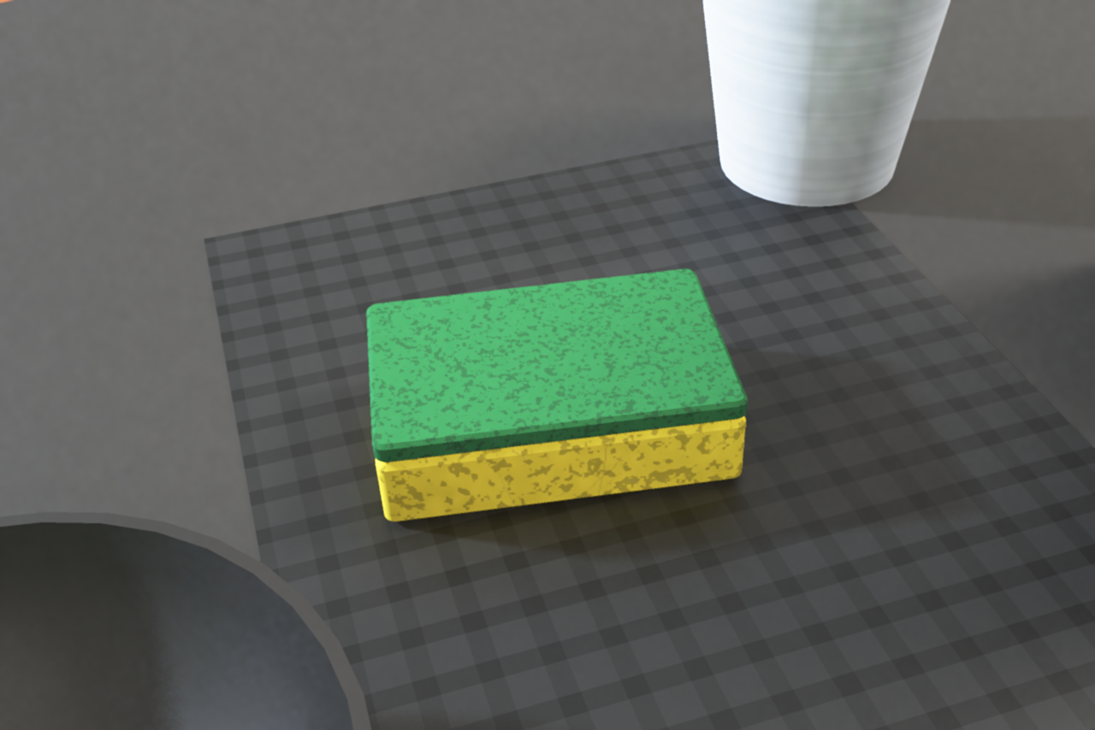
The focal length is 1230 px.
How far back from the lens is the sponge @ (550,394)? Answer: Looks like 307 millimeters.
depth check: the spot at pixel (35,526) beyond the spot at pixel (430,327)? Answer: No
farther from camera: the spot at pixel (753,20) than the spot at pixel (549,457)? Answer: Yes
How far does the spot at pixel (267,298) lie from the point of view of this shot? Answer: About 391 millimeters from the camera.
Please report the distance between the lens and the spot at pixel (662,229). Answer: The camera is 413 millimeters from the spot at pixel (662,229).
Work out how far the spot at pixel (758,146) is from the camera's viewpoint. Answer: Roughly 412 millimeters from the viewpoint.
